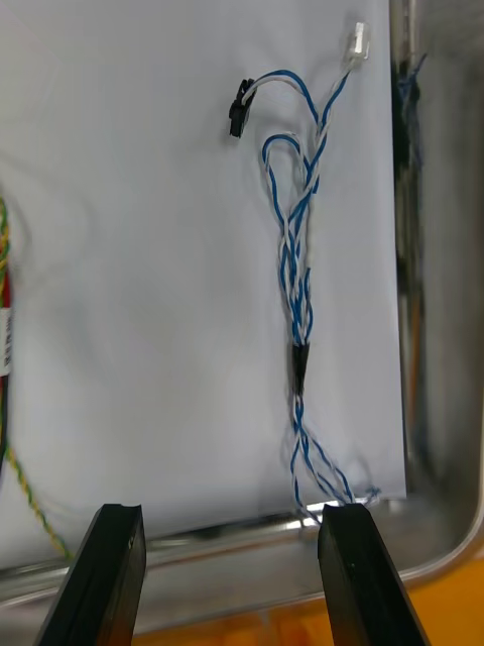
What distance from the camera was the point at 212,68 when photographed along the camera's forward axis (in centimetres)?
10.8

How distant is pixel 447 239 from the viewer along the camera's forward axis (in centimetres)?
12.1

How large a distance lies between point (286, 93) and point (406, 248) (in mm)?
62

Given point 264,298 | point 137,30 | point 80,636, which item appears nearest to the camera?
point 80,636

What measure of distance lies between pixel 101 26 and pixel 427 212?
107mm

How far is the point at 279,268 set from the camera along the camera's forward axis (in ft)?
0.43

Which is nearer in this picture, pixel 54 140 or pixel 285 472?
pixel 54 140

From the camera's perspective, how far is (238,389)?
0.474 feet

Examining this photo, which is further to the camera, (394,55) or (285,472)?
(285,472)

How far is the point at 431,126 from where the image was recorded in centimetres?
12.0

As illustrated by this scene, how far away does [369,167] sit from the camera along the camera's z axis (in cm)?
12.1

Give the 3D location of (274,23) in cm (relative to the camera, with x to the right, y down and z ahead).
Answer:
(1.1, -8.0, 10.6)

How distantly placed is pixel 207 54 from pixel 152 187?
0.04m

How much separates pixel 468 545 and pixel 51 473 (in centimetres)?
15.6

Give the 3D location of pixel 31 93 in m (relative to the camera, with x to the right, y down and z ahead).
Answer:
(-0.054, -0.062, 0.106)

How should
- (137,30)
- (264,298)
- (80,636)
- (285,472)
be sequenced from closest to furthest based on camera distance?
(80,636)
(137,30)
(264,298)
(285,472)

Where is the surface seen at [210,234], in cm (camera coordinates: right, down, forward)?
(-0.7, -2.7, 12.4)

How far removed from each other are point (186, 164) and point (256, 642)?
214 mm

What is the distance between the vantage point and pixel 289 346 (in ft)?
0.46

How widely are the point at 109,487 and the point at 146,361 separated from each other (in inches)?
2.23

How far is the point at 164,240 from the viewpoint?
0.12 metres

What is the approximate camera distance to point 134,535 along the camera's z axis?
93mm
